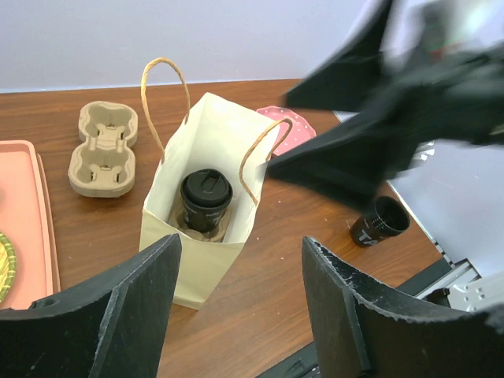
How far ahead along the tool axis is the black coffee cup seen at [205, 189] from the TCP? Around 265 mm forward.
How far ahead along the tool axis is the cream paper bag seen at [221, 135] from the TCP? Around 310 mm forward.
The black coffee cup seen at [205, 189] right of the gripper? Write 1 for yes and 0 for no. 0
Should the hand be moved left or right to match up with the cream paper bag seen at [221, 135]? Should be left.
